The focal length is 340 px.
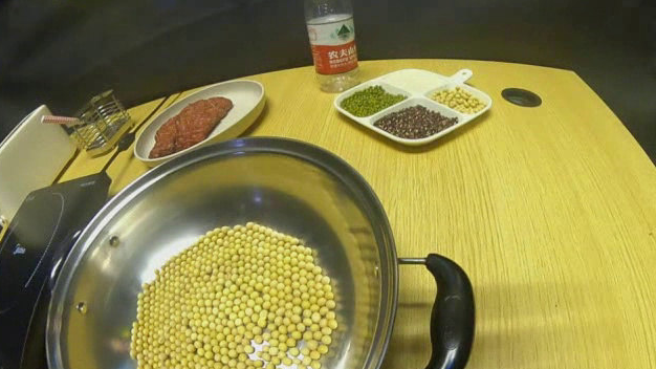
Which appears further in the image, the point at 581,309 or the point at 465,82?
the point at 465,82

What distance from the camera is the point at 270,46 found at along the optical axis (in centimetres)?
57.9

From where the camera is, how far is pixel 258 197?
276mm

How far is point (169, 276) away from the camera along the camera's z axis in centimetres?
25.9

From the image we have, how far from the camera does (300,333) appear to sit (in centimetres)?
19.9

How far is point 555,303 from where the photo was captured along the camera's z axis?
18.1 centimetres

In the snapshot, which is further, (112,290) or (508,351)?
(112,290)

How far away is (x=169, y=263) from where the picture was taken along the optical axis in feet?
0.88

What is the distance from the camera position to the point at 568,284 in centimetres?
18.9

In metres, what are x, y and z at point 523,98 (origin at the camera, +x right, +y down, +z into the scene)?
(0.254, -0.150, 0.395)

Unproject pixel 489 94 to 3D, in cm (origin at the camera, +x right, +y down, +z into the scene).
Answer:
(21.0, -15.0, 41.1)

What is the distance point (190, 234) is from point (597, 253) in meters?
0.35

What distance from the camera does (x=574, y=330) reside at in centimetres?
16.1

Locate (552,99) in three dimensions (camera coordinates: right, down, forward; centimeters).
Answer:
(30.0, -15.7, 38.7)

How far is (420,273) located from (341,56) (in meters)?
0.35

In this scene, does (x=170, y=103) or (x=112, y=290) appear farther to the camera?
(x=170, y=103)

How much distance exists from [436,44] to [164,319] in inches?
22.54

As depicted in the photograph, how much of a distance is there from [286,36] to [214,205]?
0.42 m

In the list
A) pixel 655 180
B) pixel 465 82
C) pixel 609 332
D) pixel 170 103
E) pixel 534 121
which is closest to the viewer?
pixel 609 332

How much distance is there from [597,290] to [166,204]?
14.54 inches

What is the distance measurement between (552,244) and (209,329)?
27.7 centimetres

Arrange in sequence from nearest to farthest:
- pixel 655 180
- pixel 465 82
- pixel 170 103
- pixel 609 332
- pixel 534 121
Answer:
1. pixel 609 332
2. pixel 655 180
3. pixel 534 121
4. pixel 465 82
5. pixel 170 103

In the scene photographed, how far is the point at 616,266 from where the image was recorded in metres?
0.19
